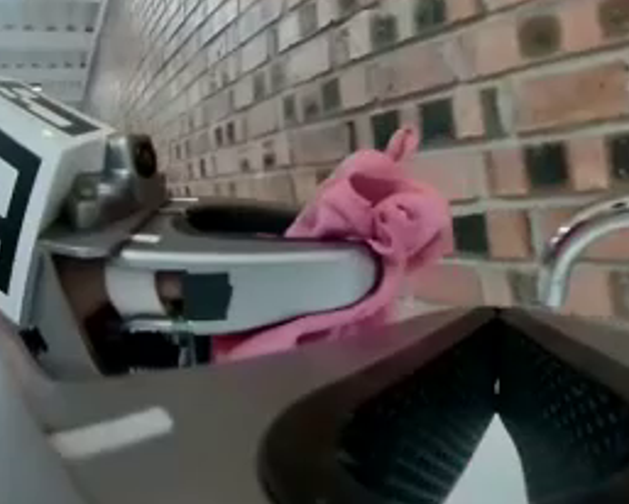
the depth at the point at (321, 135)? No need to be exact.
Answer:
roughly 53 cm
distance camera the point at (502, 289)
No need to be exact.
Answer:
roughly 35 cm
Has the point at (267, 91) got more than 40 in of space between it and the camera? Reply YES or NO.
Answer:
NO
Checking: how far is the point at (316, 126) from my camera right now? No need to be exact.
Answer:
roughly 53 cm
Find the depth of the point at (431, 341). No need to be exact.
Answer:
roughly 9 cm
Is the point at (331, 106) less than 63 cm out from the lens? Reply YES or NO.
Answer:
YES
